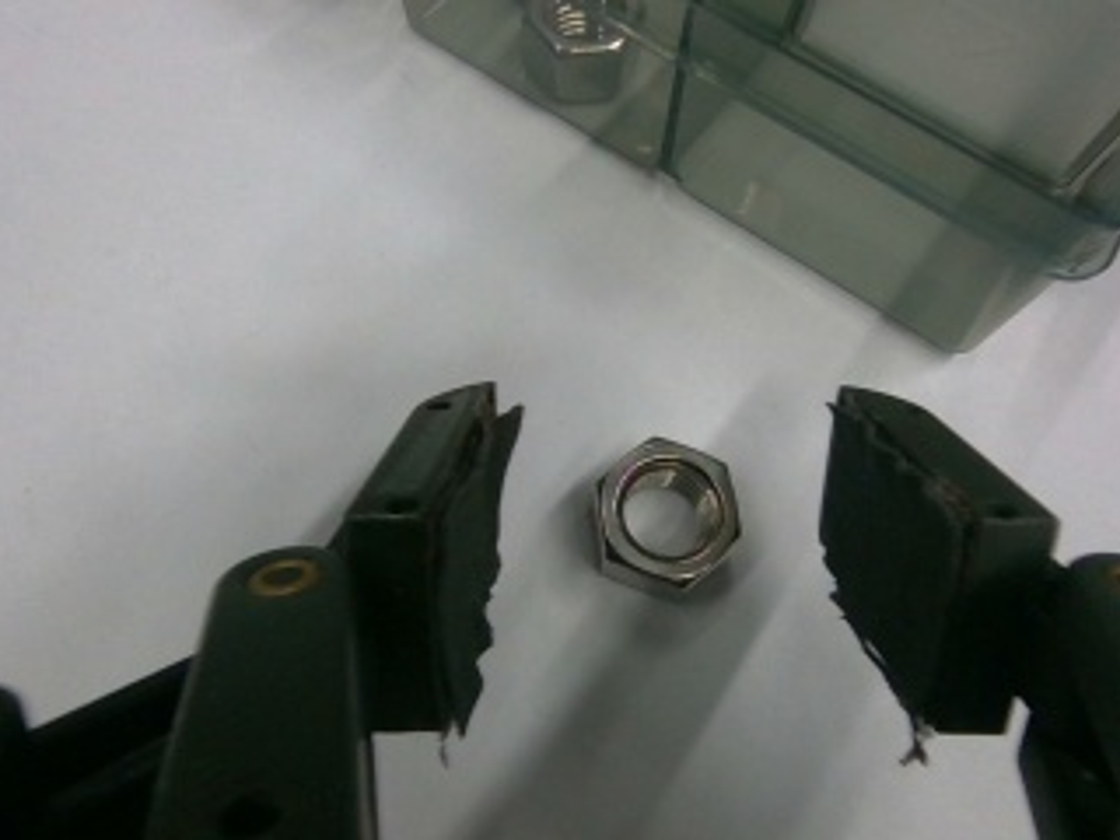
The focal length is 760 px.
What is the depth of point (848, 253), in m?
0.13
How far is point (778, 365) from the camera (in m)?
0.13
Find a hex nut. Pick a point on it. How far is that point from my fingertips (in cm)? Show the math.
Where the fingertips would meet: pixel (660, 470), depth ≈ 11.4 cm
Hex nut: pixel (663, 463), depth ≈ 11.4 cm
Ahead = object depth − fingertip depth = 11.4 − 11.4 = 0.0 cm
Right of the fingertips ≈ 0.1 cm
Down from the fingertips ≈ -0.1 cm
Straight-line distance = √(ahead² + right² + down²) = √(0.0² + 0.1² + (-0.1)²) = 0.1 cm
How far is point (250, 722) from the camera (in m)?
0.05
